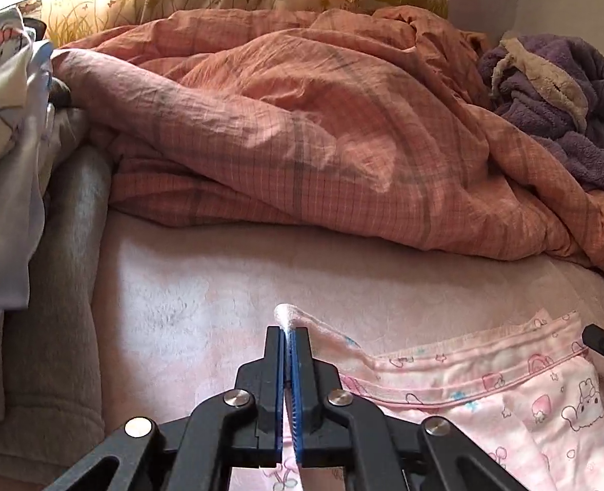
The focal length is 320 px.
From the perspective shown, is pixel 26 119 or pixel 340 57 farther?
pixel 340 57

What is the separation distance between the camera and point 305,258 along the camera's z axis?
257 mm

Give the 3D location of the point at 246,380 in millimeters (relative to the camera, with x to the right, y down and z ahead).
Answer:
(-16, 39, 84)

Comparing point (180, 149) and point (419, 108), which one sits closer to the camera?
point (180, 149)

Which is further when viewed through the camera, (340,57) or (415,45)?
(415,45)

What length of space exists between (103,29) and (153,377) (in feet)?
3.515

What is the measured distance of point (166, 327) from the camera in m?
0.182

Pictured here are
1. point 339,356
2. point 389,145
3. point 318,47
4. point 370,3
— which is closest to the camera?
point 339,356

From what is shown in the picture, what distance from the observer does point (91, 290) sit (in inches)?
6.57

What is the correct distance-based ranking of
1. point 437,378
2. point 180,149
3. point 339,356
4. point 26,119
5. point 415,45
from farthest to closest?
1. point 415,45
2. point 180,149
3. point 437,378
4. point 339,356
5. point 26,119

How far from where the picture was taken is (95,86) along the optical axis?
208 mm

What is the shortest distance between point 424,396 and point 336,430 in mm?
119

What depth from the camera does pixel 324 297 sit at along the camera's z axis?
0.229 m

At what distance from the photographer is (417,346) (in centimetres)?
20.9

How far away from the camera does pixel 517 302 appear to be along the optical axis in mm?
267

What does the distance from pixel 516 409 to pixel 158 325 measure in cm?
24.6

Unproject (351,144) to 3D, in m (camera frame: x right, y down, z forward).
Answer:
(0.045, -0.090, 0.269)

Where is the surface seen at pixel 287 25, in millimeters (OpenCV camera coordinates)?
(-25, -500, 589)

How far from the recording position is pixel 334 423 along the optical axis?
71mm

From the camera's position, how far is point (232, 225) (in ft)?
0.890

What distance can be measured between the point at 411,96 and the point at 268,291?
236mm

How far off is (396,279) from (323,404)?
201mm

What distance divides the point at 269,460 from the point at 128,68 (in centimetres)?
30.5
